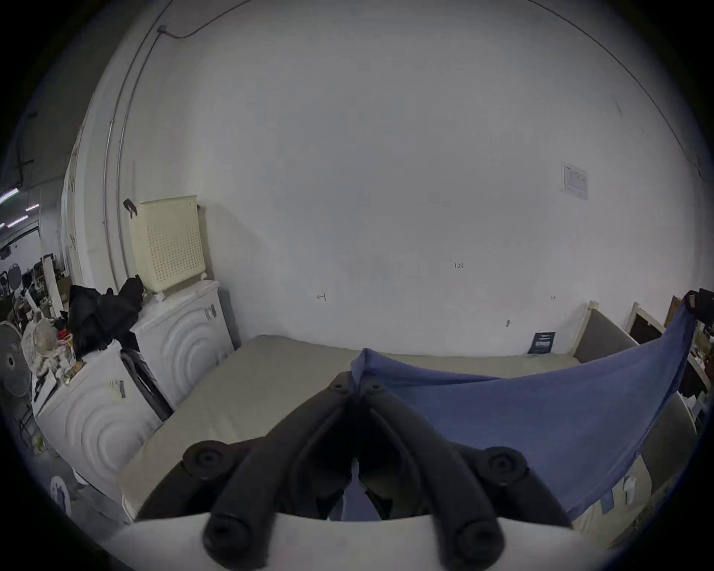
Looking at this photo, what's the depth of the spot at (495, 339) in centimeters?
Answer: Roughly 95.5 cm
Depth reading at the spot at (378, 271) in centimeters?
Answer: Roughly 94.2 cm
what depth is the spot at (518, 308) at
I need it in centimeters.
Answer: Roughly 87.8 cm
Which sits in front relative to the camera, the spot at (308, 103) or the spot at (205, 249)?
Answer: The spot at (308, 103)
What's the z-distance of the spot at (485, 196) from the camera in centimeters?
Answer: Roughly 74.4 cm
